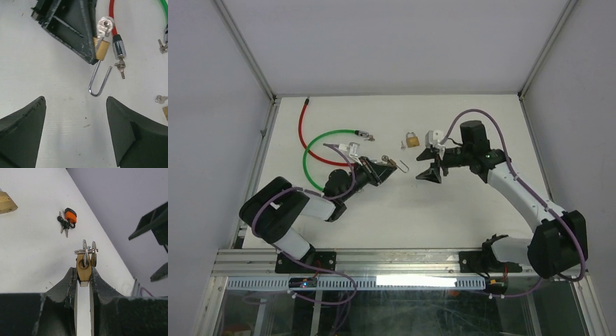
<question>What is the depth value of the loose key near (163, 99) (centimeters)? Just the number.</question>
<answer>35.7</answer>
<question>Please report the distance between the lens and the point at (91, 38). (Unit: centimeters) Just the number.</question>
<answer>20.0</answer>
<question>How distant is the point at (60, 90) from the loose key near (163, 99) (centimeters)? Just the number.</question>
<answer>23.7</answer>
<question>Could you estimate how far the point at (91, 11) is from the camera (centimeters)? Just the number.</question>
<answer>22.0</answer>
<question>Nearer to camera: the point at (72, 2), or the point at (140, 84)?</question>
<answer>point at (72, 2)</answer>
